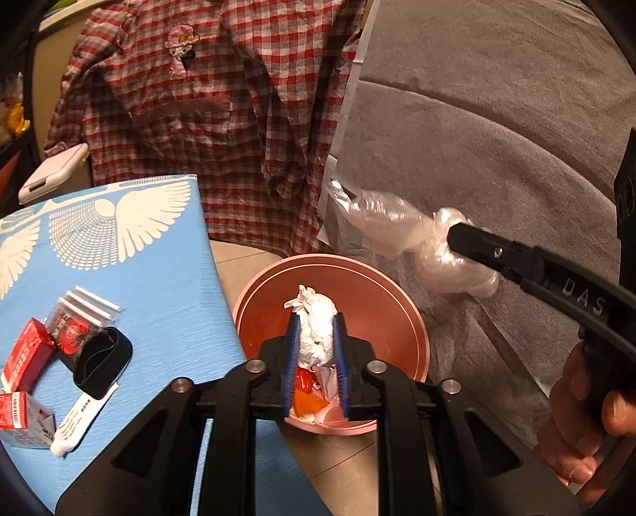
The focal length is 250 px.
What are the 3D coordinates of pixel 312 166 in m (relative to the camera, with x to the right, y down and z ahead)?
(-0.013, -0.191, 0.487)

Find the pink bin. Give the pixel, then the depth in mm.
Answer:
(413,330), 315 mm

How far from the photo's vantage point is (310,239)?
1.867 feet

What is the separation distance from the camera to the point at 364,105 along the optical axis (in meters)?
0.328

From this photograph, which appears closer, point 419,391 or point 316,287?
point 419,391

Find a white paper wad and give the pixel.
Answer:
(316,330)

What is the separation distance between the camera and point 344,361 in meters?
0.083

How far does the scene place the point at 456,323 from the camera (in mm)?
275

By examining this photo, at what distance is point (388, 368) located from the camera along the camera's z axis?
0.076 metres

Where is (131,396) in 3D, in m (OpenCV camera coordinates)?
(-0.151, 0.111, 0.129)

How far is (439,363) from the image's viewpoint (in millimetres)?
300

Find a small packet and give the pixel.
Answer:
(74, 330)

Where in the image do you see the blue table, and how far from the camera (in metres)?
(167, 286), 0.214 metres

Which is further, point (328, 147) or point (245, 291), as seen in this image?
point (328, 147)

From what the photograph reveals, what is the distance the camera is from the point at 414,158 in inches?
11.19

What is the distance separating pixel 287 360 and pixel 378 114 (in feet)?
1.165

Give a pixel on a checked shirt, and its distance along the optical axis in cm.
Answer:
[223, 103], 43.2 cm

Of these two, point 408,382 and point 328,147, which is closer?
point 408,382

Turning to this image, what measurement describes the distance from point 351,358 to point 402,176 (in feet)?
0.951

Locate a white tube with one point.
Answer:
(82, 423)

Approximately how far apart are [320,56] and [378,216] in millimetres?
363

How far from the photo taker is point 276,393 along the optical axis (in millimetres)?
69

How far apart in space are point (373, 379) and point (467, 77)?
0.308 m
